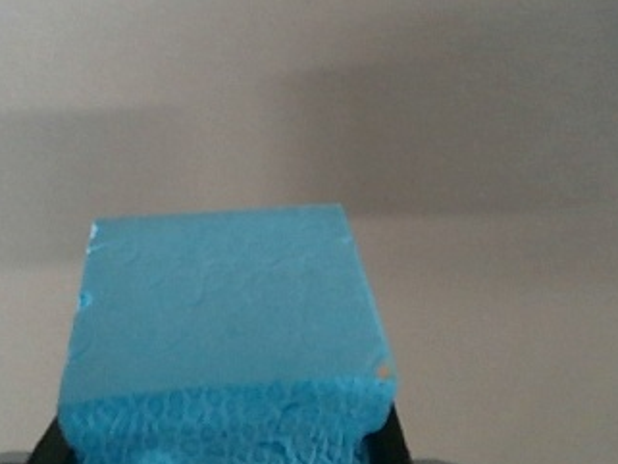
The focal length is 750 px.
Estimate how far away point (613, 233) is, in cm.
29.0
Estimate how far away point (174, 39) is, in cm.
25.4
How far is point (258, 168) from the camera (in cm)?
27.8
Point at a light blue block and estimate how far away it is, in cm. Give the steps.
Position in the image: (228, 374)
Edges: (60, 422), (389, 402)
Span in the image = √((389 - 60)² + (422 - 402)²) = 330 px
Real span ≈ 5.5 cm
Distance = focal length · real span / span in the image = 750 · 5.5 / 330 = 12.5 cm
